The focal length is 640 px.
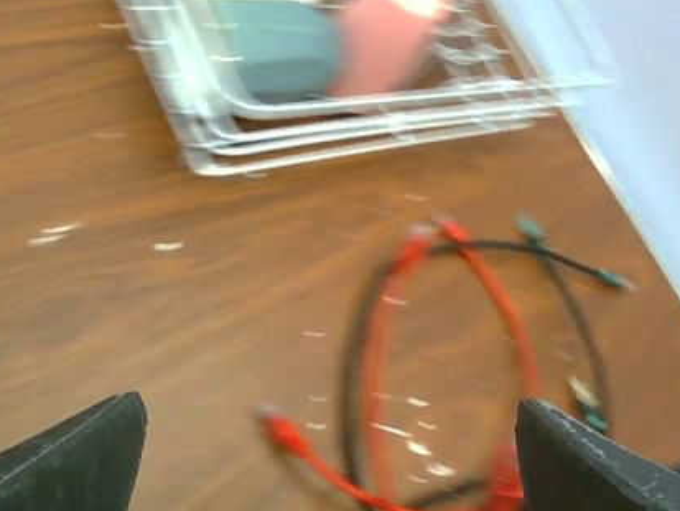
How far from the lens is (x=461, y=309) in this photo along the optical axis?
1.800ft

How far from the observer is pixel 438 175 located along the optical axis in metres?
0.605

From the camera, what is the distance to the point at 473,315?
552mm

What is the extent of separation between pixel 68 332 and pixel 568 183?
533 millimetres

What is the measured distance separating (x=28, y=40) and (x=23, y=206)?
0.131m

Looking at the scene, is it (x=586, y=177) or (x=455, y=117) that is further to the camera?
(x=586, y=177)

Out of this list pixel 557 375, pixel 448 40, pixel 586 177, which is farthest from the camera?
pixel 586 177

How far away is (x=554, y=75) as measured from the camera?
0.823m

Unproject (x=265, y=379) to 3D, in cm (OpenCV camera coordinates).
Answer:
(-5.0, 8.5, 43.7)

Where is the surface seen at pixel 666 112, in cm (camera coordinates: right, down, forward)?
(37.5, -16.3, 73.4)

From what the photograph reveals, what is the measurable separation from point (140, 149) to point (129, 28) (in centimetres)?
10.7

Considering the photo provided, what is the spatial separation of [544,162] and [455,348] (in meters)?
0.274

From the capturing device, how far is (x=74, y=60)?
1.557 feet

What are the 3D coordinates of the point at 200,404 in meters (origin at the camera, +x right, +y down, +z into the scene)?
(-0.089, 0.096, 0.409)

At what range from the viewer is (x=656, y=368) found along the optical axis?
2.111 feet

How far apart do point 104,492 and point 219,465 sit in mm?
290

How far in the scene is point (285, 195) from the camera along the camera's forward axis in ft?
1.681

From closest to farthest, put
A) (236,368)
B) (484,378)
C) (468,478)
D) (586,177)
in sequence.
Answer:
(236,368), (468,478), (484,378), (586,177)

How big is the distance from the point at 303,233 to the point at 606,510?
0.422 metres

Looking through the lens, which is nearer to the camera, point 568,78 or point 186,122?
point 186,122

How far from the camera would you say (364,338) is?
0.489 meters

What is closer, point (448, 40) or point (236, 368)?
point (236, 368)

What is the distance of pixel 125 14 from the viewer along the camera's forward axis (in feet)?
1.684
